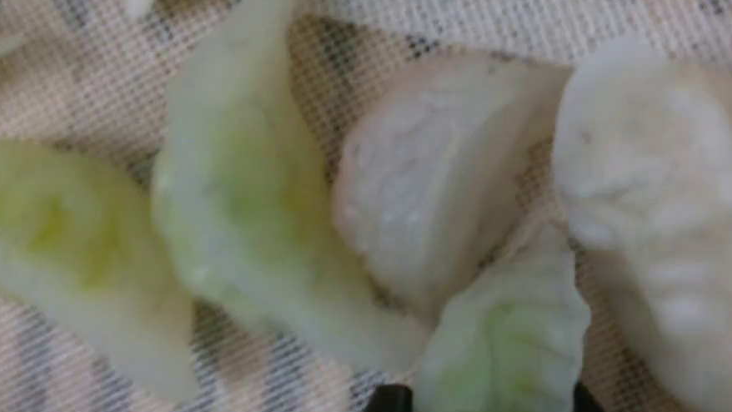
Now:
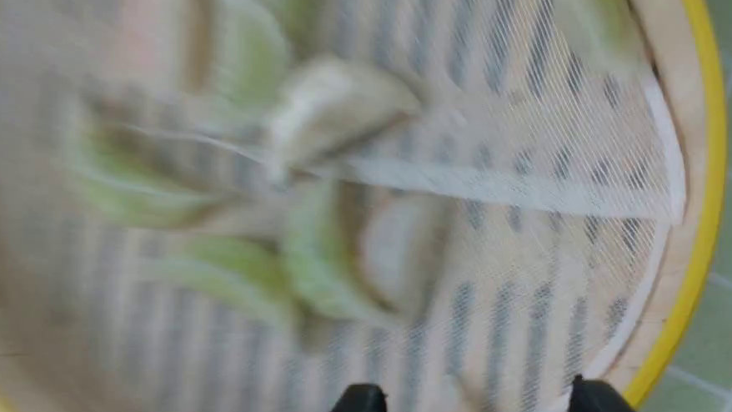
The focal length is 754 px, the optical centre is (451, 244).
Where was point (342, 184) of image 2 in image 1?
[296, 25]
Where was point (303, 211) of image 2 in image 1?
[205, 87]
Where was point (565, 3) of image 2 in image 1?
out of view
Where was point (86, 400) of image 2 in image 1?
out of view
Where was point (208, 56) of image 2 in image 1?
out of view
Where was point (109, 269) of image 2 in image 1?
out of view
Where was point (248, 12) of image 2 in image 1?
out of view
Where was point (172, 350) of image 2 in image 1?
out of view
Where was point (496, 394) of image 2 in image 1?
out of view
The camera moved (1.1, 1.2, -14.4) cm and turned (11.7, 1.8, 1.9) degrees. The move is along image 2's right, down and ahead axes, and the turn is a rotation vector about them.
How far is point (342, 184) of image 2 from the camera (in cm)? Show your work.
Match in image 1: (296, 25)
Lens distortion: small
With the camera's turn undone = (296, 25) rotated by (-11.7, -1.8, -1.9) degrees = (273, 189)
Shift in x = 273 − 342 = -69 px
Pixels from centre = 273 − 451 = -178 px
Depth = (focal length × move right − pixels from centre × move ahead) / shift = (754 × 1.1 − (-178) × (-14.4)) / (-69) = (829.4 − 2563.2) / (-69) = -1733.8 / (-69) = 25.1 cm
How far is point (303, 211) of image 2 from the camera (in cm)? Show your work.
Match in image 1: (205, 87)
Lens distortion: small
With the camera's turn undone = (205, 87) rotated by (-11.7, -1.8, -1.9) degrees = (181, 251)
Shift in x = 181 − 303 = -122 px
Pixels from centre = 181 − 451 = -270 px
Depth = (focal length × move right − pixels from centre × move ahead) / shift = (754 × 1.1 − (-270) × (-14.4)) / (-122) = (829.4 − 3888) / (-122) = -3058.6 / (-122) = 25.1 cm
